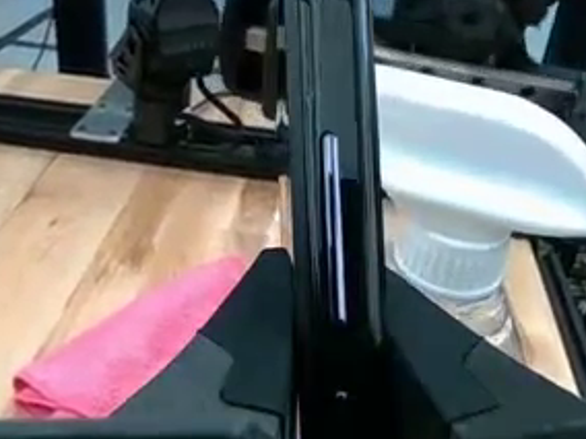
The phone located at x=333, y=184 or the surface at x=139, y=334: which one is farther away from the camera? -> The surface at x=139, y=334
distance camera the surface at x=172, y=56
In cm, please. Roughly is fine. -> 59cm
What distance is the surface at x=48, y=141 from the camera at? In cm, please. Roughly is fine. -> 69cm
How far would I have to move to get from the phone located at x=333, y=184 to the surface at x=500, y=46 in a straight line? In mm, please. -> 218mm
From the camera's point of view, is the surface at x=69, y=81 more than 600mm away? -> Yes
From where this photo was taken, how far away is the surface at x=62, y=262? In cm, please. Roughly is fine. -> 55cm
